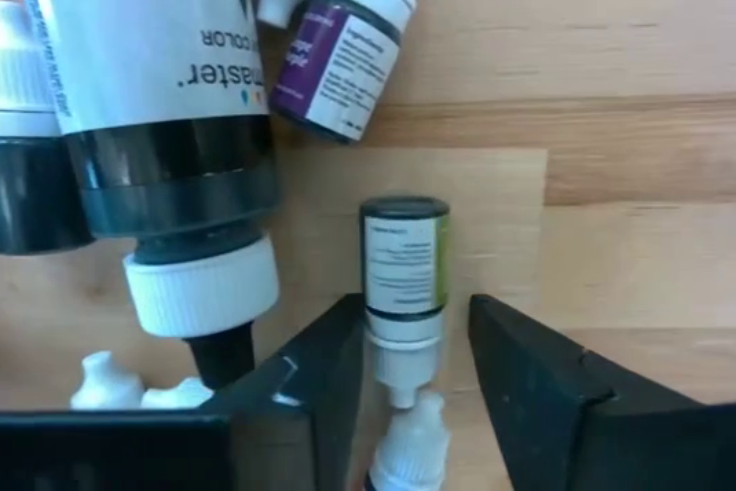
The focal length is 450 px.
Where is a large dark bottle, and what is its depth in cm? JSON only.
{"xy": [153, 57], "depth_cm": 6.6}
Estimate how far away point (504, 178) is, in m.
0.10
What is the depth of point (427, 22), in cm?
9.4
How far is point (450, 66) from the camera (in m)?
0.10
